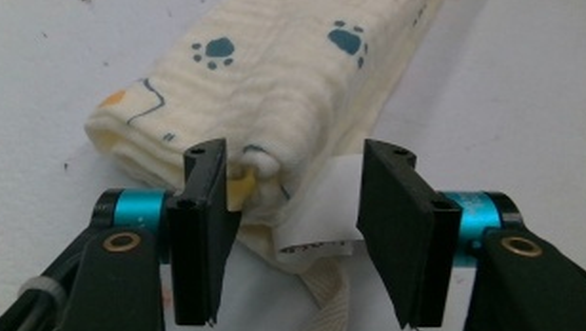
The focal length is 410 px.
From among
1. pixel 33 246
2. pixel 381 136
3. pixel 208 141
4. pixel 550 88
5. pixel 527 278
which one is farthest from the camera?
pixel 550 88

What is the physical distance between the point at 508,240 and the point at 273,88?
0.206ft

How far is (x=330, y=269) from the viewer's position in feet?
0.410

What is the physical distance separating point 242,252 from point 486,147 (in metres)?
0.099

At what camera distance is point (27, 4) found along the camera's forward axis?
16.8 cm

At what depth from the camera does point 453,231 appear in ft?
0.233

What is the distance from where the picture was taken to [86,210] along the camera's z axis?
12.3 cm

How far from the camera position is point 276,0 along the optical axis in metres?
0.148

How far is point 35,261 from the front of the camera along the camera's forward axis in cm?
11.3

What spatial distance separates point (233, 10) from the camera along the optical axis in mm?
149

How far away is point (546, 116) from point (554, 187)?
0.034 m

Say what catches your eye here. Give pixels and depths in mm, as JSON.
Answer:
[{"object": "woven cream strap", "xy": [328, 326], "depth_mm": 116}, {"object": "white label", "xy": [322, 212], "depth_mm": 103}]

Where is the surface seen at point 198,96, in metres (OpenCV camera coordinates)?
(-0.027, -0.020, 0.114)

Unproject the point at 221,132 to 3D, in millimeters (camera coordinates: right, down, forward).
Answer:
(-18, -8, 102)

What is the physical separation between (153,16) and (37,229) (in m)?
0.103

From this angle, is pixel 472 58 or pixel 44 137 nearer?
pixel 44 137

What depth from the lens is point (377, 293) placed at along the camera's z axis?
0.406ft

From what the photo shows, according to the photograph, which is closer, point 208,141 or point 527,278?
point 527,278
